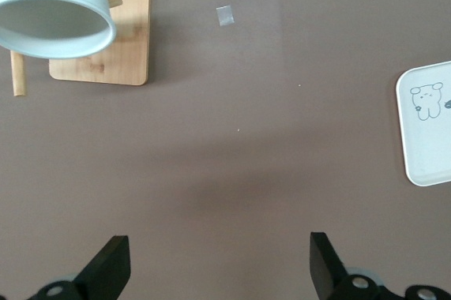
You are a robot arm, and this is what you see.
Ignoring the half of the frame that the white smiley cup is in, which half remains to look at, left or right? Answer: Right
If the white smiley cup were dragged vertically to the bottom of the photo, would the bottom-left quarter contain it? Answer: Yes
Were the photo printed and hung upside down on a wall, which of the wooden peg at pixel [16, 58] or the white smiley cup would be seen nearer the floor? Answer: The white smiley cup
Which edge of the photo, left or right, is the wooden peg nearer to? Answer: Left
